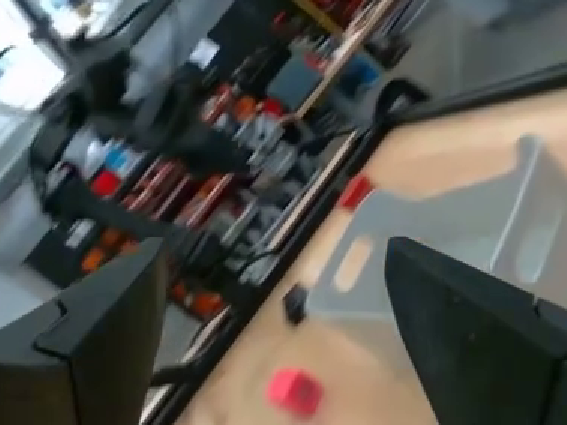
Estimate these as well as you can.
Looking at the red block located at (294, 391), how wide is it?
a. 5 cm
b. 8 cm
=> a.
What's the z-distance of the red block located at (294, 391) from the camera?
a. 121 cm
b. 27 cm
c. 45 cm
d. 74 cm
=> c.
